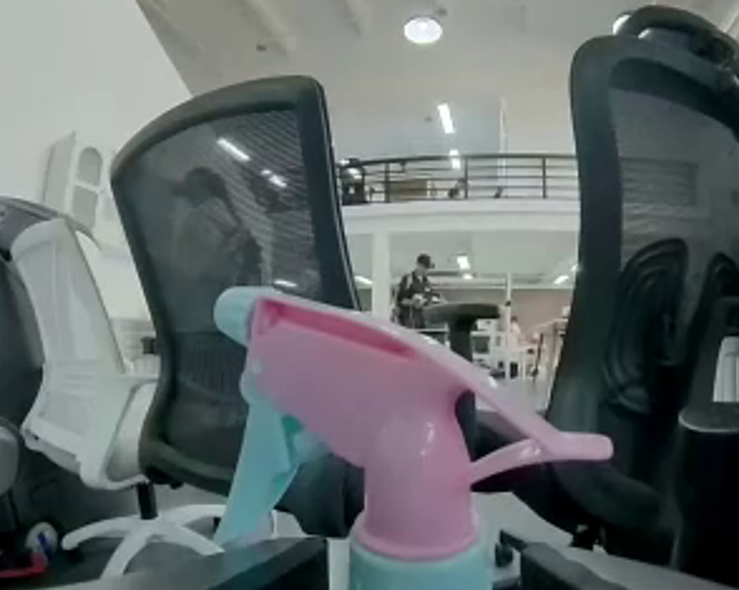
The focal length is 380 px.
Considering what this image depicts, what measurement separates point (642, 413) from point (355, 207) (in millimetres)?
4951

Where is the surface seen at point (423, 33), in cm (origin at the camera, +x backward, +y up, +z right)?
(-441.2, 331.7, 59.0)

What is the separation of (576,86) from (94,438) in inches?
38.56

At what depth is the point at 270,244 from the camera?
52.8 cm

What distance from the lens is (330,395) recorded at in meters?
0.083

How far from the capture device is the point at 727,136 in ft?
1.310

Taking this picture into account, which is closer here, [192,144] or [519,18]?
[192,144]

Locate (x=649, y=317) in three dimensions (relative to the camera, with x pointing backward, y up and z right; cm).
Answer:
(-43.3, -1.9, 37.7)

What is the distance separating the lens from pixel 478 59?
15.441 feet

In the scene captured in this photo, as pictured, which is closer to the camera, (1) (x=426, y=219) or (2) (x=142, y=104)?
(2) (x=142, y=104)

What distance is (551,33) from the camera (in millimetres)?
4257

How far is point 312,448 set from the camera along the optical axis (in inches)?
3.58

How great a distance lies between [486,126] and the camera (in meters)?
4.991

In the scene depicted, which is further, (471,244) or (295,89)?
(471,244)

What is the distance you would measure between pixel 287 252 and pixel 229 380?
25.1 cm

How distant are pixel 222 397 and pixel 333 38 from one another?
5.939 meters

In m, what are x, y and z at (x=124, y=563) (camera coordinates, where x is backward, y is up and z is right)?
(-0.723, -0.628, -0.632)

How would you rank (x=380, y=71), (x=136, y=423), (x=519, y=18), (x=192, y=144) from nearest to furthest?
(x=192, y=144)
(x=136, y=423)
(x=519, y=18)
(x=380, y=71)

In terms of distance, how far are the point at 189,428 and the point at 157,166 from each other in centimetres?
44.3

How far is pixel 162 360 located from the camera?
71.4cm

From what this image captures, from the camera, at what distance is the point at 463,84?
4.900 m

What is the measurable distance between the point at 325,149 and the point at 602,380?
0.449 meters

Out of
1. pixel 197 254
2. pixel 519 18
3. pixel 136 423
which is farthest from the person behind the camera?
pixel 519 18
